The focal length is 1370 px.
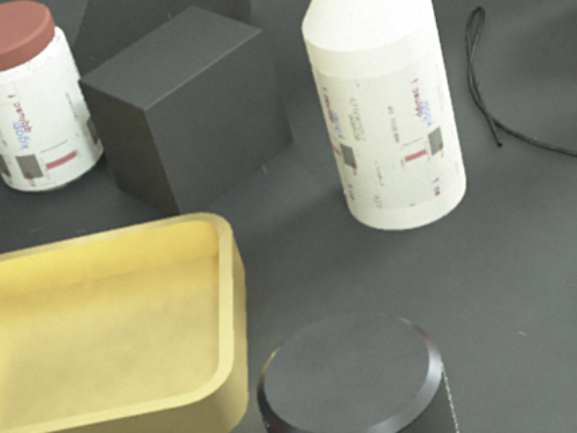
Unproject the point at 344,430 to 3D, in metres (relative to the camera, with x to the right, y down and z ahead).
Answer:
(0.021, 0.080, 0.513)

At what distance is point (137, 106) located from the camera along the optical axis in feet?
2.559

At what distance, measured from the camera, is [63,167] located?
0.874 metres

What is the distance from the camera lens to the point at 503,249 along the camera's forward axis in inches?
29.16

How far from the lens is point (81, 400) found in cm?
72.1

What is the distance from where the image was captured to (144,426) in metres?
0.670

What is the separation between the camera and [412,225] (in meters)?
0.772

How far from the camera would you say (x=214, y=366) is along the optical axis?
0.717m

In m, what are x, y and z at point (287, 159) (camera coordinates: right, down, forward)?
(-0.001, -0.036, 0.854)

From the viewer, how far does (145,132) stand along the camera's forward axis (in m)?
0.790

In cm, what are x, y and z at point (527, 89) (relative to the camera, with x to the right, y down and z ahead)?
(14.8, -7.9, 85.3)

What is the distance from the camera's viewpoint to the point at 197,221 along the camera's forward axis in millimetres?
776
